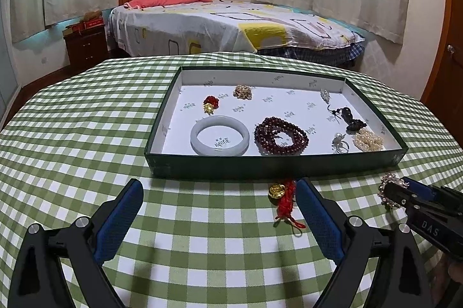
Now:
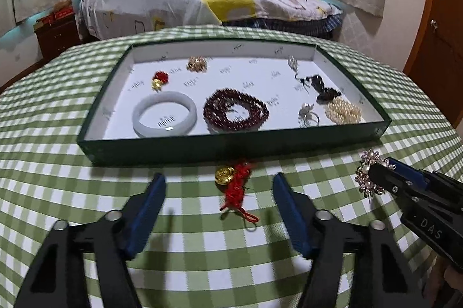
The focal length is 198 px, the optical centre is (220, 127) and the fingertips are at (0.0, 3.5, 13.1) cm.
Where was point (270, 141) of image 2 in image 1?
[310, 164]
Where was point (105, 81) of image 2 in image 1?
[162, 100]
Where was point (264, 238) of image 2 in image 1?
[308, 242]
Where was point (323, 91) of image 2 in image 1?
[352, 122]
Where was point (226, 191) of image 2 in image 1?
[279, 203]
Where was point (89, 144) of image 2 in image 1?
[156, 158]
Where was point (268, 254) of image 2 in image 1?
[311, 255]
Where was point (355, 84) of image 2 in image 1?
[378, 116]
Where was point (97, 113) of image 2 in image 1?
[158, 129]
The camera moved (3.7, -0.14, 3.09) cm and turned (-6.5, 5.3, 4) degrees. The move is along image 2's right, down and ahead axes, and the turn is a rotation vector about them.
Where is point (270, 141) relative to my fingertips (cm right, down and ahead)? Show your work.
Same point in image 1: (310, 164)
Lens distortion: too large to triangulate
Estimated depth ≈ 15.7 cm
Right of the camera = (x - centre x) × depth / focal length = (270 - 220) × 15.7 / 198 = 4.0 cm
Down from the camera = (y - centre y) × depth / focal length = (141 - 127) × 15.7 / 198 = 1.1 cm
From the fingertips = (right, down, depth) - fingertips = (4.0, 1.1, 15.7) - (0.0, 3.5, 13.1) = (4.0, -2.4, 2.6) cm
Between the fingers? no
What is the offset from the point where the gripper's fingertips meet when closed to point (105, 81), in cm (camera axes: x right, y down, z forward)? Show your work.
Same point in image 1: (162, 100)
Lens distortion: too large to triangulate
Estimated depth ≈ 19.8 cm
Right of the camera ≈ -13.3 cm
Down from the camera ≈ -5.4 cm
From the fingertips = (right, down, depth) - fingertips = (-13.3, -5.4, 19.8) - (0.0, 3.5, 13.1) = (-13.3, -8.9, 6.7) cm
Between the fingers? no
